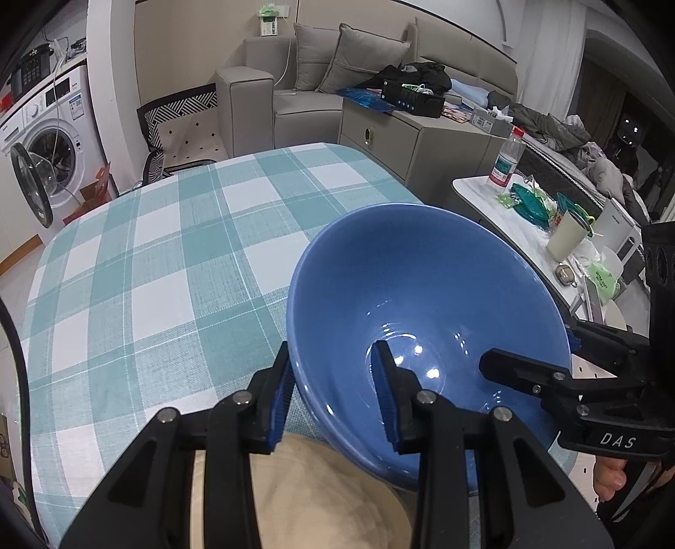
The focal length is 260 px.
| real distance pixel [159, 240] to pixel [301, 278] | 28.3 cm. |
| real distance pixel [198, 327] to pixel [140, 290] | 9.9 cm. |
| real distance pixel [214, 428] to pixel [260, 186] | 37.3 cm. |
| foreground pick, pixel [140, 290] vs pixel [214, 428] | Pixel [214, 428]. |
